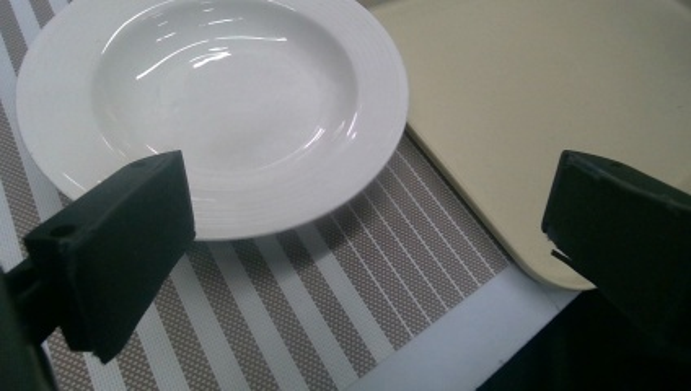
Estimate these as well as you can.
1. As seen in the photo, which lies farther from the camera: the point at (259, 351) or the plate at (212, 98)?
the plate at (212, 98)
